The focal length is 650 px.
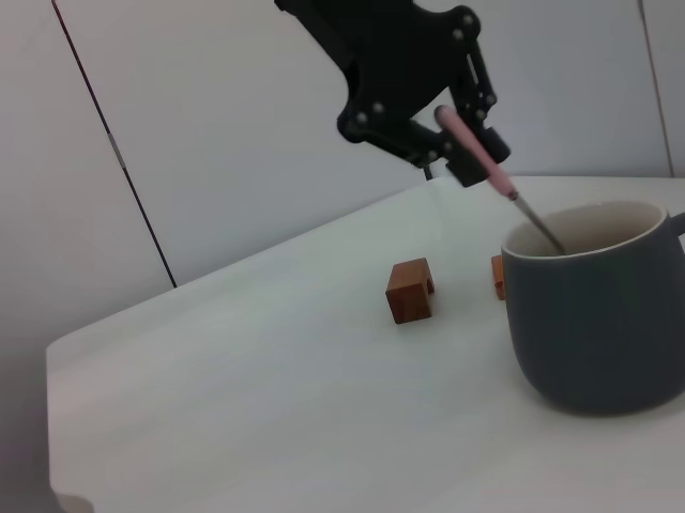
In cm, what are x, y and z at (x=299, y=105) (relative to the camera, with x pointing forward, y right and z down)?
(88.9, -6.9, -21.0)

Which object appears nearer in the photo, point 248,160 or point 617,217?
point 617,217

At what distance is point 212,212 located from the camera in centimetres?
86.9

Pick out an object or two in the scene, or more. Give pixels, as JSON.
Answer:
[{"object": "pink spoon", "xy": [493, 175]}]

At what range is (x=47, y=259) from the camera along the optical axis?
2.632 ft

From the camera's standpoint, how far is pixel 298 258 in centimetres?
79.0

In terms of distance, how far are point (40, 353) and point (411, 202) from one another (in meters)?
0.512

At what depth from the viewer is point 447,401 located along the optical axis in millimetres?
378

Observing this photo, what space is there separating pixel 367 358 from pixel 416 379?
0.060 metres

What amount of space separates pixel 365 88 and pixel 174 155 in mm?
580

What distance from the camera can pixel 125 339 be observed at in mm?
695

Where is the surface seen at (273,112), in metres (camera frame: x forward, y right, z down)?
(0.878, -0.103, -0.197)

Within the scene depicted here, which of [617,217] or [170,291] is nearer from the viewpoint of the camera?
[617,217]

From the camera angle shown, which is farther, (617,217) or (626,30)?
(626,30)

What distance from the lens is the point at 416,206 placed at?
85.3 centimetres

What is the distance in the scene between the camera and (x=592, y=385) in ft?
1.028

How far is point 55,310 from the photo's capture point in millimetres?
813

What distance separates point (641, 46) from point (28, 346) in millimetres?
762
